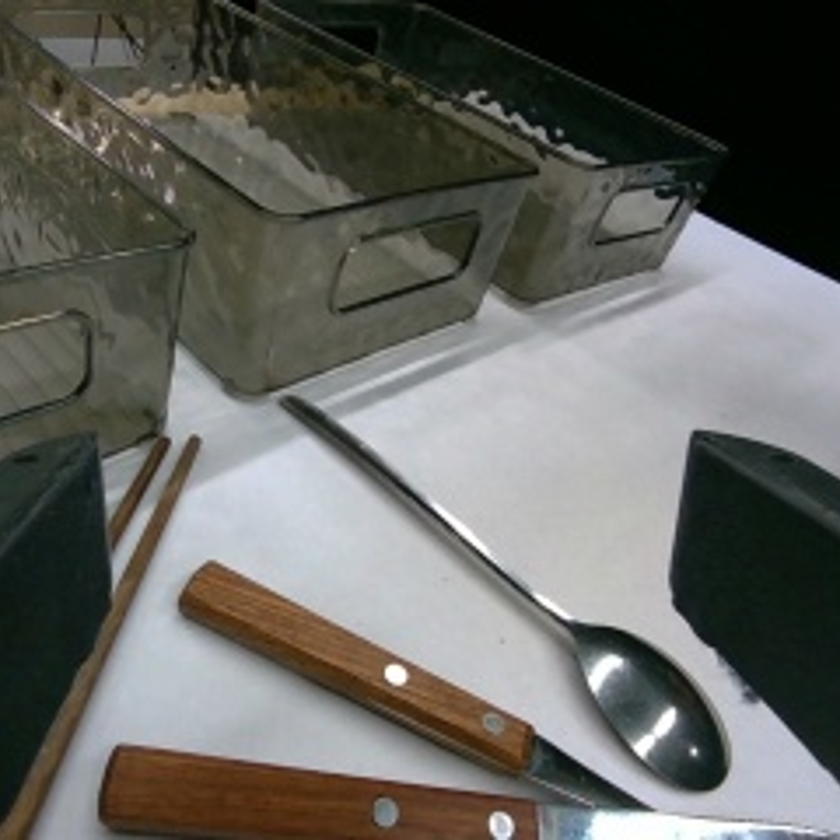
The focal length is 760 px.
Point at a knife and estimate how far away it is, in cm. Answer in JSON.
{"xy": [225, 603], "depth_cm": 20.5}
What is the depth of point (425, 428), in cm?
29.9
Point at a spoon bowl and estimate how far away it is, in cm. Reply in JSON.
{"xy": [656, 708], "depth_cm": 21.8}
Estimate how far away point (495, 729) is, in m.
0.189
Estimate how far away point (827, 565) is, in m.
0.073
